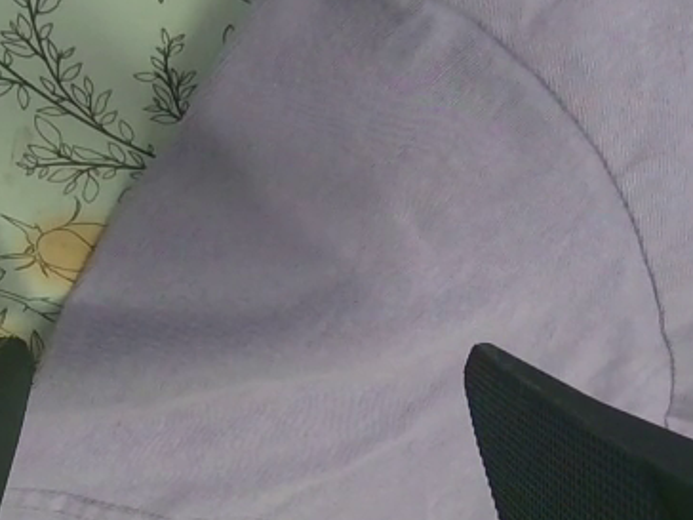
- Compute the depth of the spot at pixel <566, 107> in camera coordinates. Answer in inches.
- 6.2 inches
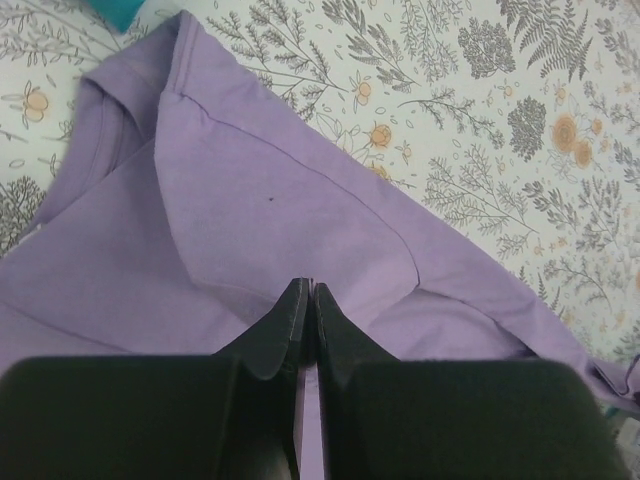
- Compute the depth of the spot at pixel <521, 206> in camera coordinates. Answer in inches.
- 15.8 inches
